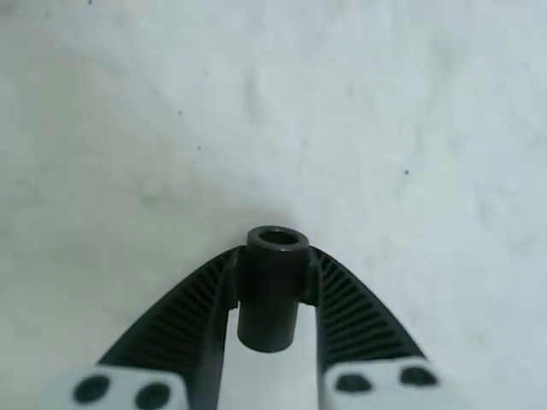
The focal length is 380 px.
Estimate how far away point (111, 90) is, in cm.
11.6
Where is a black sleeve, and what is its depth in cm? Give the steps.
Position in the image: (273, 285)
Edge pixels: (275, 226), (275, 352)
Span in the image = 352 - 226 = 126 px
Real span ≈ 3.9 cm
Distance from the camera = focal length · real span / span in the image = 380 · 3.9 / 126 = 11.8 cm
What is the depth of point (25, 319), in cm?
13.4
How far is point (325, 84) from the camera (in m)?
0.117
